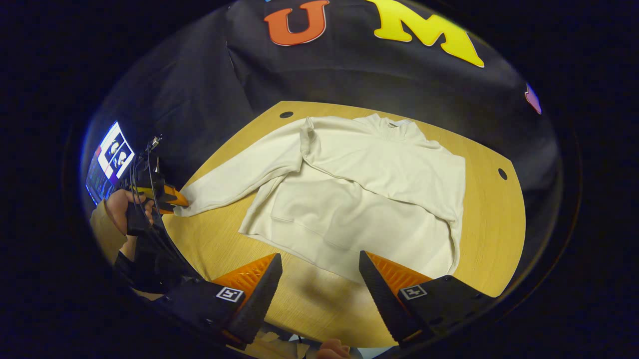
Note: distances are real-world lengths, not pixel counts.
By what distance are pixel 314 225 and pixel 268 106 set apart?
0.813 m

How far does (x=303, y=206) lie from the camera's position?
27.9cm

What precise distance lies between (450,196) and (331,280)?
305 mm

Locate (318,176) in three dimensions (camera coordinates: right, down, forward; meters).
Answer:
(-0.005, -0.019, 0.357)

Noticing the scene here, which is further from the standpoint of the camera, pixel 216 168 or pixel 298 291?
pixel 216 168

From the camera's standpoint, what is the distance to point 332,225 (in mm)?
256

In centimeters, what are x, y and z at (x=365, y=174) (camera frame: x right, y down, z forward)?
(9.8, -2.3, 34.2)

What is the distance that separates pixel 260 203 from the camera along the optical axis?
30.3 centimetres

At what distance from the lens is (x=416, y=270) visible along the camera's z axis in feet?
0.652

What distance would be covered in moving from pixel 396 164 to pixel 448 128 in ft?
1.211

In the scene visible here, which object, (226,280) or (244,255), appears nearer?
(226,280)

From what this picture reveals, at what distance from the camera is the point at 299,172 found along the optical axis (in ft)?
1.208

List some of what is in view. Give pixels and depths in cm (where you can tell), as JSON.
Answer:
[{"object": "cream sweatshirt", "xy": [360, 199], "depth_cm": 29.7}, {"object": "wooden table", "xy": [494, 230]}]

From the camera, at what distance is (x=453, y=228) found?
0.219 meters

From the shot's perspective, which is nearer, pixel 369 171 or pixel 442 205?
pixel 442 205

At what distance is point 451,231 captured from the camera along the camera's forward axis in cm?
21.8

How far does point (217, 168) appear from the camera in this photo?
42.8 cm

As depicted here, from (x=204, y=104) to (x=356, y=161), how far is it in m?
0.869
